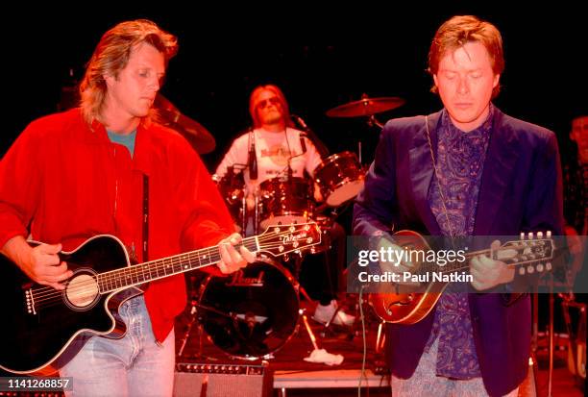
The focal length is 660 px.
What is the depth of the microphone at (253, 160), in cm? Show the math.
Opposite edges: (251, 145), (254, 179)
Real size across the line of sight ≈ 35.1 cm
Size in the image = √((254 − 251)² + (179 − 145)²) = 34 px
Distance from the camera = focal length × real size / size in the image = 660 × 35.1 / 34 = 681.4 cm
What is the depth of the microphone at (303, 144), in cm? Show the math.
Opposite edges: (301, 133), (304, 153)
Real size across the line of sight ≈ 21.0 cm
Size in the image = √((304 − 301)² + (153 − 133)²) = 20 px
Distance from the camera = focal length × real size / size in the image = 660 × 21.0 / 20 = 693.0 cm
